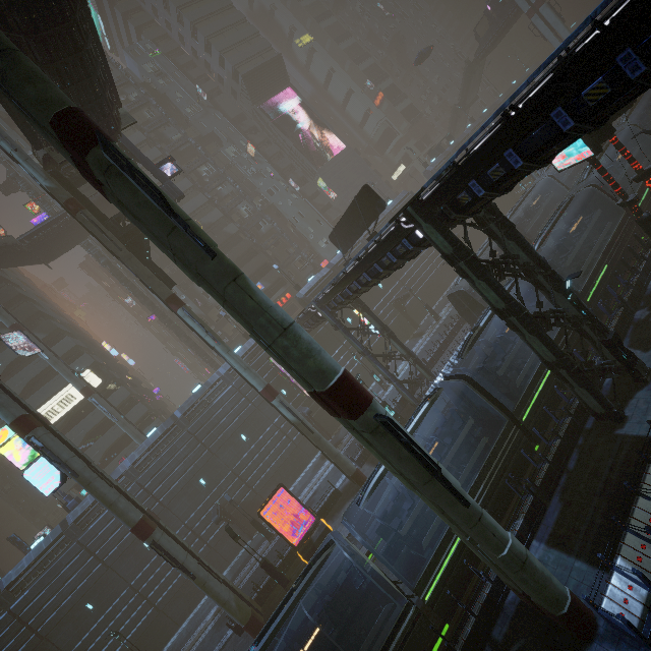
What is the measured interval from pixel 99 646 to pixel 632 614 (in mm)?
37726

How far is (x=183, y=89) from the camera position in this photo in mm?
53062

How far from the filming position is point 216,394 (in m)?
34.2

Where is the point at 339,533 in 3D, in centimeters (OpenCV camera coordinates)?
(91, 1379, 2158)

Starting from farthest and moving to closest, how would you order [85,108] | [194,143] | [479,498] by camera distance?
[194,143], [85,108], [479,498]

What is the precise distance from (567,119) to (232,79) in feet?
204

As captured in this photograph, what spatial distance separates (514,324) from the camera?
12992 millimetres

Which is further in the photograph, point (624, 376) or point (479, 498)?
point (624, 376)

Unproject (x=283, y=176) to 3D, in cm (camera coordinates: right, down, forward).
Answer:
(-759, -2678, 5850)

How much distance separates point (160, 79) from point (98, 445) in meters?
55.4

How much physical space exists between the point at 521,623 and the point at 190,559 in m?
17.8

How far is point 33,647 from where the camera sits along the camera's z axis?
25.8m

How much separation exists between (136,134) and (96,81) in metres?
35.8

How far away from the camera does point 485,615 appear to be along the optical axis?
11016 mm

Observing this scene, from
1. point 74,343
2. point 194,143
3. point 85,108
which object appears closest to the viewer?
point 85,108

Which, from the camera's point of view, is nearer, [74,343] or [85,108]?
[85,108]

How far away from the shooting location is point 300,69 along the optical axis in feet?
253

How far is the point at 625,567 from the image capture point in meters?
8.70

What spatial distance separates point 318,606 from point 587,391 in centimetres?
1346

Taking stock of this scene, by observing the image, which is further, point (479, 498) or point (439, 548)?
point (479, 498)

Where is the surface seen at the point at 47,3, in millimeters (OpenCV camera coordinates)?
(-11191, -12951, 13094)

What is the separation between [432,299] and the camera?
44500 millimetres

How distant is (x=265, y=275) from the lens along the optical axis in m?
47.8
